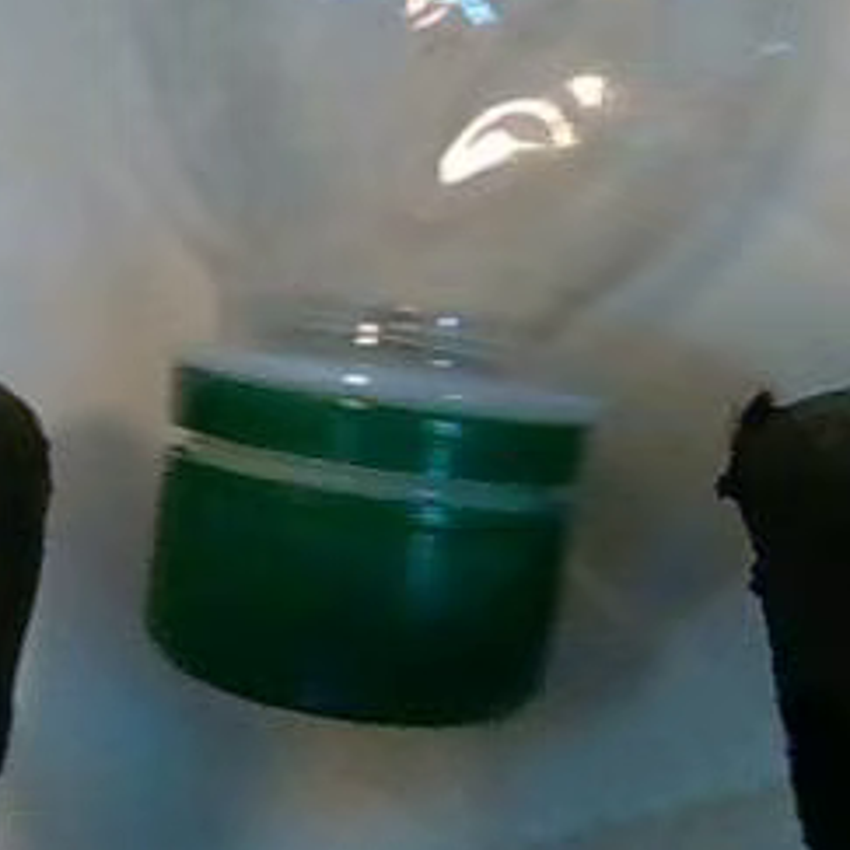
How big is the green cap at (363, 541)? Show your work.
Physical size ≈ 2.8 cm
Edges: (163, 512), (561, 571)
Apparent size = √((561 − 163)² + (571 − 512)²) = 402 px
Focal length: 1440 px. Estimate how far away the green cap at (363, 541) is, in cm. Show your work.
Depth = focal length × physical size / apparent size = 1440 × 2.8 / 402 = 10.0 cm
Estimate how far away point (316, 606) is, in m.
0.09
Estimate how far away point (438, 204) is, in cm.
10.9
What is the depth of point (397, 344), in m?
0.11
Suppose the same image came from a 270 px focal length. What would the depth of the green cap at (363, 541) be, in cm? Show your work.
Depth = focal length × physical size / apparent size = 270 × 2.8 / 402 = 1.9 cm
